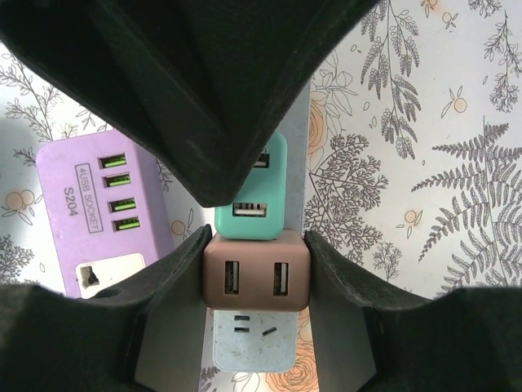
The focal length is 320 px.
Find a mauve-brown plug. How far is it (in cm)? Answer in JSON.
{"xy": [249, 275], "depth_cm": 11.5}
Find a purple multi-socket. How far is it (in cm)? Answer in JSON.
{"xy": [103, 220], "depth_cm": 15.6}
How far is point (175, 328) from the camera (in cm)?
8.4
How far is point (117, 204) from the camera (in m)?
0.16
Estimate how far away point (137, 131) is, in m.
0.08
